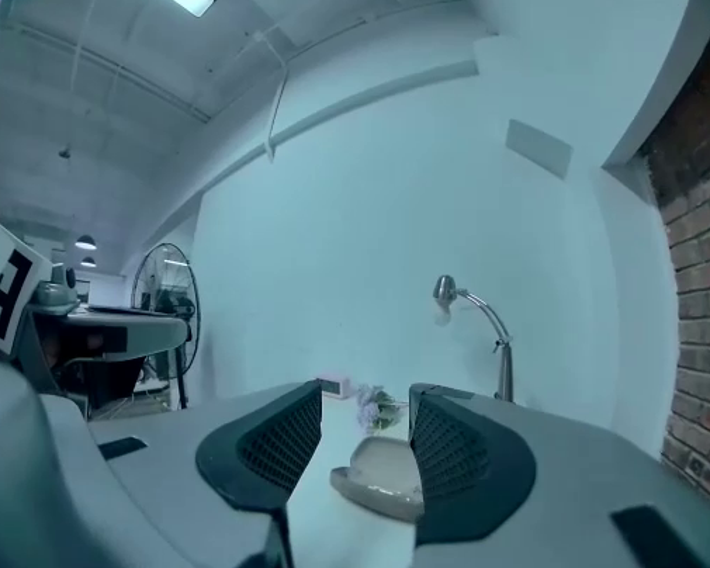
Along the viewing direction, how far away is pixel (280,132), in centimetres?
110.6 cm.
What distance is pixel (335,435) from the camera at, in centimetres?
65.6 cm.
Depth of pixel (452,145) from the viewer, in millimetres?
669 mm.
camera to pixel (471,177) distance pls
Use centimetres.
62.6 cm.
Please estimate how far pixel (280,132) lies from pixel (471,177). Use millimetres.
1140 mm.
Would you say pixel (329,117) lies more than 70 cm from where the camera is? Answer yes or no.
Yes.
